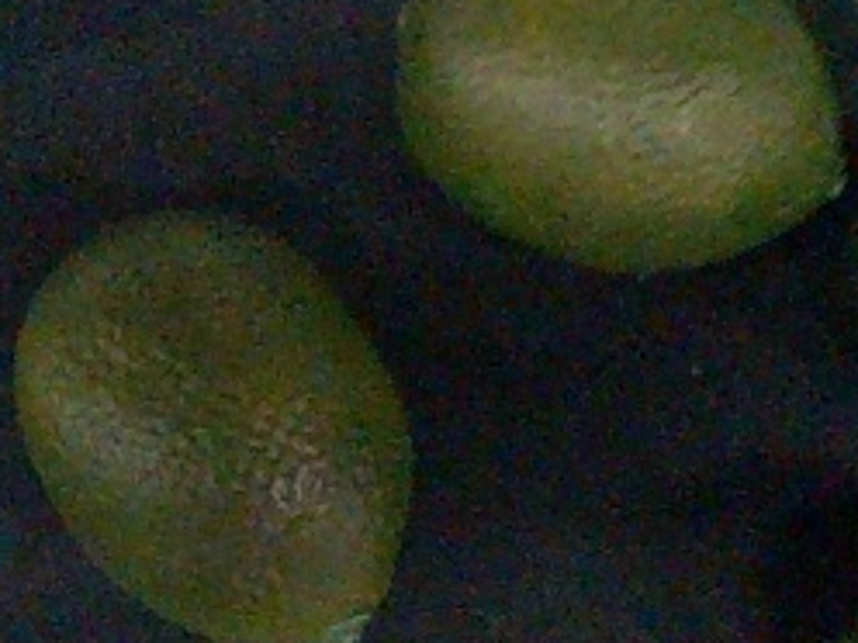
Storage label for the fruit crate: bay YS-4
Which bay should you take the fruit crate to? The fruit crate should go to bay YS-4.
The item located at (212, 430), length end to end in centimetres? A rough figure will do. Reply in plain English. Around 9cm, longest side.
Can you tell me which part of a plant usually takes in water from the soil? The roots usually take in water from the soil.
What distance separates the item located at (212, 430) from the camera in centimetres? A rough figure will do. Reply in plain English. The camera is 23cm from the item located at (212, 430).
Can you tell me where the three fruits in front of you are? Only two: upper right and lower left.
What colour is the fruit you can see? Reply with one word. Green
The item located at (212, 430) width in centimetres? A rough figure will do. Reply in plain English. I'd estimate 6cm.
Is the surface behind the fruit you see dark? Yes, the surface behind the fruit is dark.
